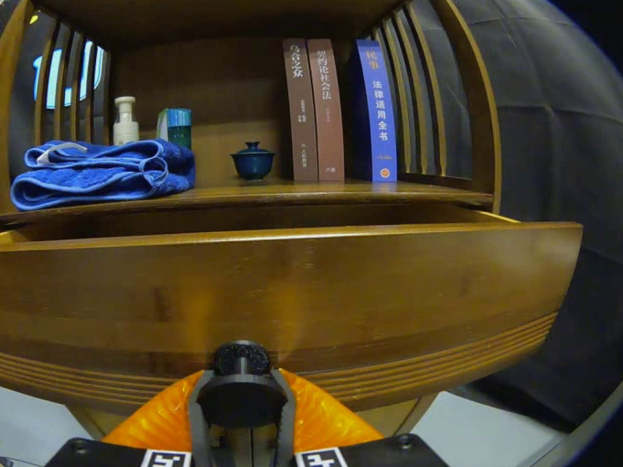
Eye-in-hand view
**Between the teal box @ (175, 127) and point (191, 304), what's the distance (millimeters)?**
~383 millimeters

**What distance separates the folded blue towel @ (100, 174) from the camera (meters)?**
~0.213 meters

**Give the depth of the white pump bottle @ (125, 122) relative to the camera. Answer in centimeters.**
~37.5 centimeters

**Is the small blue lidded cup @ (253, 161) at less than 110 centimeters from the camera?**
yes

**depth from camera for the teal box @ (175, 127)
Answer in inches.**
~15.5 inches

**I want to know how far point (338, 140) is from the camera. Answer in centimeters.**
~41.7 centimeters

